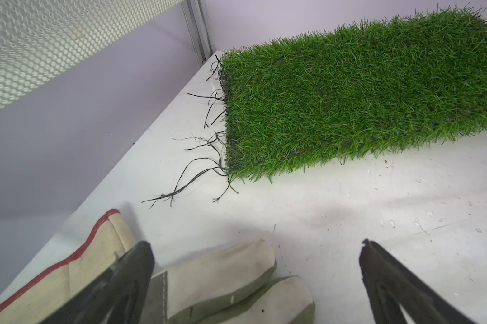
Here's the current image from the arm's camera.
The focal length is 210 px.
Measured from the fingertips, the beige work glove at pixel (224, 269) is 6 centimeters away.
